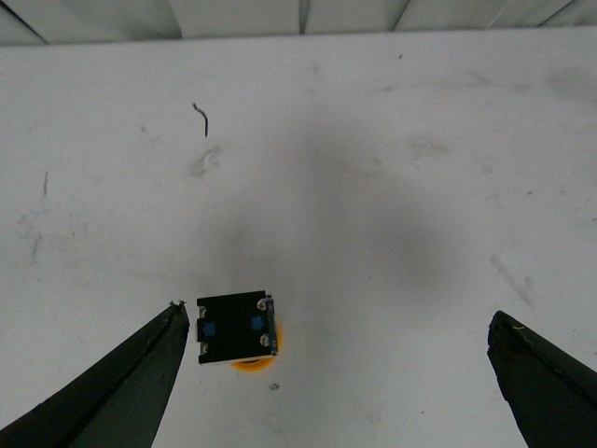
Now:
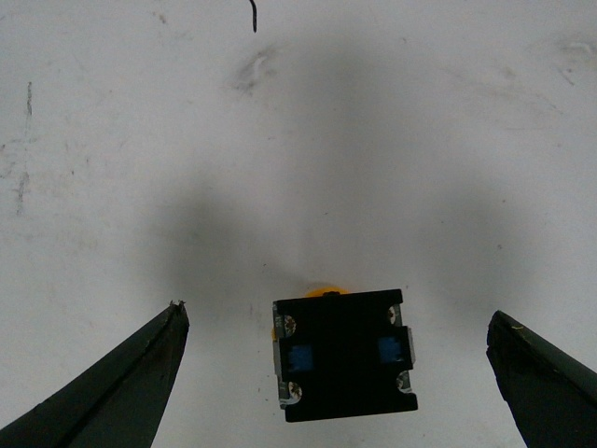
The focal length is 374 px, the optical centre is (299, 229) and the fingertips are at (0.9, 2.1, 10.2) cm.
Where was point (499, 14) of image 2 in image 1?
[370, 122]
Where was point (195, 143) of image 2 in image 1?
[162, 212]
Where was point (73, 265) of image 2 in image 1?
[70, 299]
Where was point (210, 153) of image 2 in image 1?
[172, 219]
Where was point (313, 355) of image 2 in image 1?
[215, 327]
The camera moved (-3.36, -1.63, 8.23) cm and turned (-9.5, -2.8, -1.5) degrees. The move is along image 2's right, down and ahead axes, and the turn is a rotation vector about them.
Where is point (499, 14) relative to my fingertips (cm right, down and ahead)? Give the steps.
Match in image 1: (370, 122)
Lens distortion: small
With the camera's turn undone = (370, 122) rotated by (9.5, 2.8, 1.5) degrees = (398, 52)
Shift in x = 398 - 499 = -101 px
Pixels from centre = 398 - 299 = 99 px
Depth = (focal length × move right - pixels from centre × move ahead) / shift = (374 × (-3.36) - 99 × 8.23) / (-101) = (-1256.64 - 814.77) / (-101) = -2071.41 / (-101) = 20.5 cm
Right of the camera ≈ 11.1 cm
Down from the camera ≈ -11.9 cm
Offset = (right, down, depth) - fingertips = (11.1, -11.9, 20.5) - (0.9, 2.1, 10.2) = (10.2, -14.0, 10.3) cm
Between the fingers? no
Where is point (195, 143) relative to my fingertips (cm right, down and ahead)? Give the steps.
Match in image 1: (162, 212)
Lens distortion: small, but the shift is too small to rely on once the turn is undone
Depth ≈ 18.8 cm
Right of the camera = (x - centre x) × depth / focal length = (195 - 299) × 18.8 / 374 = -5.2 cm
Down from the camera = (y - centre y) × depth / focal length = (143 - 229) × 18.8 / 374 = -4.3 cm
Offset = (right, down, depth) - fingertips = (-5.2, -4.3, 18.8) - (0.9, 2.1, 10.2) = (-6.1, -6.4, 8.6) cm
Between the fingers? no
